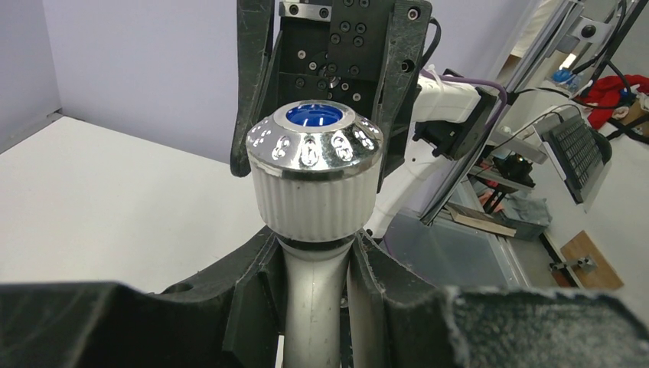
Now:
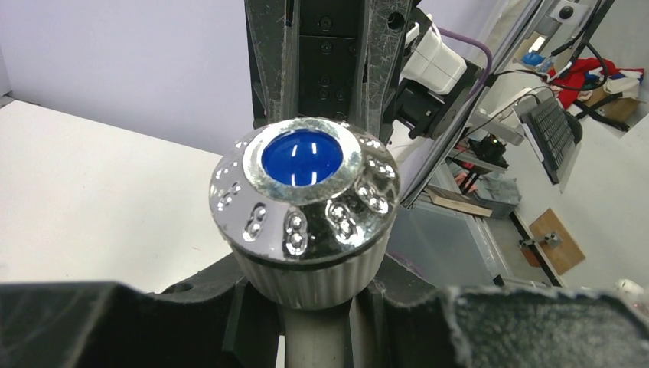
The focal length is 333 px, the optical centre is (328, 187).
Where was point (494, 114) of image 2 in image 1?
[517, 132]
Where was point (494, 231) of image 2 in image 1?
[521, 253]
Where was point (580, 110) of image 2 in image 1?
[615, 128]
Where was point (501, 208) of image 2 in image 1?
[529, 228]
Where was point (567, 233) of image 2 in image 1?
[602, 257]
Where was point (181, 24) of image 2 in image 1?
[212, 47]
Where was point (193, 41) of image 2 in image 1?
[222, 62]
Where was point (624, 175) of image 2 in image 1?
out of view
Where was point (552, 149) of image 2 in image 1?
[575, 167]
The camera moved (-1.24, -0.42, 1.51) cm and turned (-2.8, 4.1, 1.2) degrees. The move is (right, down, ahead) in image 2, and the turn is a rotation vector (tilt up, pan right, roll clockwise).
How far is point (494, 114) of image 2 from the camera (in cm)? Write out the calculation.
Match in image 1: (517, 132)
Lens distortion: small
With the camera's turn undone = (517, 132) rotated by (2.8, -4.1, -1.2) degrees = (487, 114)
Disparity in x = 487 − 494 = -7 px, too small to triangulate
Estimated depth ≈ 81.7 cm
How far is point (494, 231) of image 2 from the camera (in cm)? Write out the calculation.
Match in image 1: (521, 253)
Lens distortion: small
With the camera's turn undone = (521, 253) rotated by (2.8, -4.1, -1.2) degrees = (490, 230)
Disparity in x = 490 − 494 = -4 px, too small to triangulate
Estimated depth ≈ 257.3 cm
